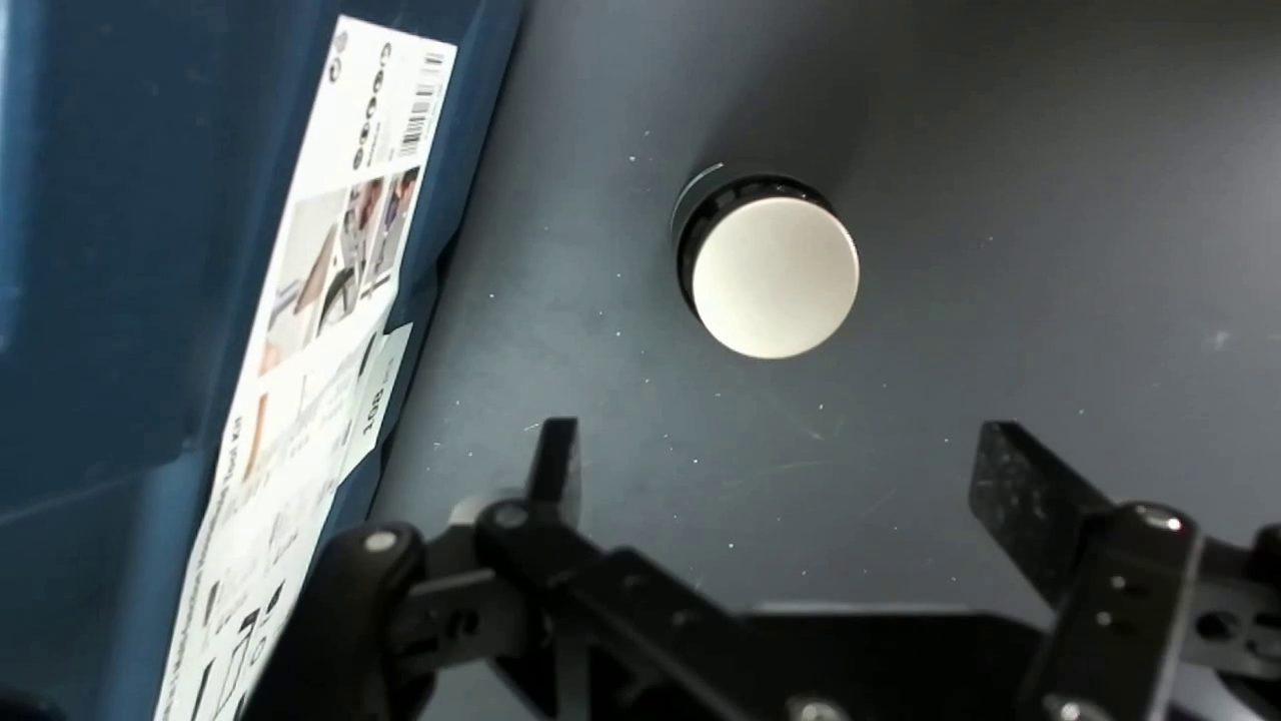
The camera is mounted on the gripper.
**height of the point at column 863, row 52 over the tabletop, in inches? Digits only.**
0.0

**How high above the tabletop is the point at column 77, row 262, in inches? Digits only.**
10.0

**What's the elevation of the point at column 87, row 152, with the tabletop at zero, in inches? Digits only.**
10.0

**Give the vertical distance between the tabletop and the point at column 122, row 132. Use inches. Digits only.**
9.8

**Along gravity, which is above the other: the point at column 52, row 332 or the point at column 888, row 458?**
point at column 52, row 332

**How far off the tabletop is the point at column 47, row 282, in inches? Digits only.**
10.2

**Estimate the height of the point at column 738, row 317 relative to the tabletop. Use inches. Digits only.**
4.6

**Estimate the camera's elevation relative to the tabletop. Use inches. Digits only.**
13.9

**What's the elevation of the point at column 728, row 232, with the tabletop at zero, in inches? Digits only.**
4.6

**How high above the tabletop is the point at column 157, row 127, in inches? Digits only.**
9.5

